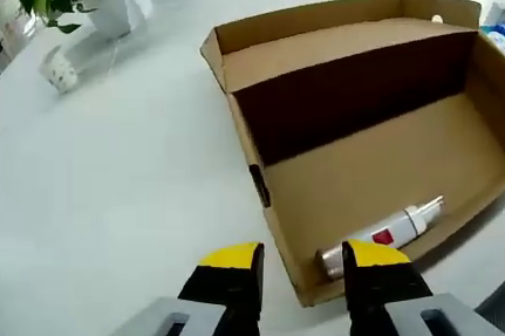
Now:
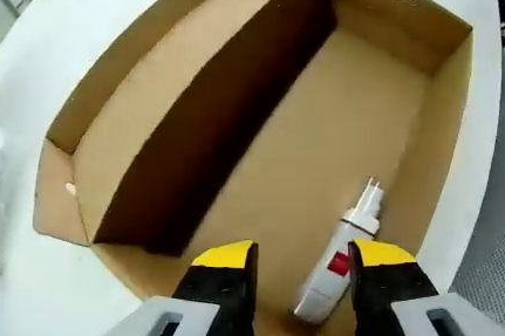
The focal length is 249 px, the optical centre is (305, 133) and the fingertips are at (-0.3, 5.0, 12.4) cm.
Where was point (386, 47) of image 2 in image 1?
[489, 122]
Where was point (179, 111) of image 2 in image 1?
[326, 72]
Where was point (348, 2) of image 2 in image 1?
[477, 72]
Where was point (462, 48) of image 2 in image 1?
out of view
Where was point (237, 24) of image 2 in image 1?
[394, 40]
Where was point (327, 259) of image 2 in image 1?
[376, 230]
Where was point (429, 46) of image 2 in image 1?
out of view
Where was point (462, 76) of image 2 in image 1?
out of view
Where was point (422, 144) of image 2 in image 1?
[484, 194]
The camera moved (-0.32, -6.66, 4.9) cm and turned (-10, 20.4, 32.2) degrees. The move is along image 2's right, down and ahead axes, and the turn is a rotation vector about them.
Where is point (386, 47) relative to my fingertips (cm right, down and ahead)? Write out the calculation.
Same point in image 1: (489, 122)
Lens distortion: too large to triangulate
Estimated depth ≈ 25.1 cm
Right of the camera ≈ 8.9 cm
Down from the camera ≈ -9.4 cm
Offset = (right, down, depth) - fingertips = (8.9, -9.4, 25.1) - (-0.3, 5.0, 12.4) = (9.2, -14.4, 12.7) cm
Is that point where the fingertips would close? no
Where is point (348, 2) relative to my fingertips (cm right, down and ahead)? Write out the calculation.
Same point in image 1: (477, 72)
Lens distortion: too large to triangulate
Estimated depth ≈ 22.3 cm
Right of the camera ≈ 4.4 cm
Down from the camera ≈ -13.1 cm
Offset = (right, down, depth) - fingertips = (4.4, -13.1, 22.3) - (-0.3, 5.0, 12.4) = (4.7, -18.1, 9.9) cm
Is that point where the fingertips would close? no
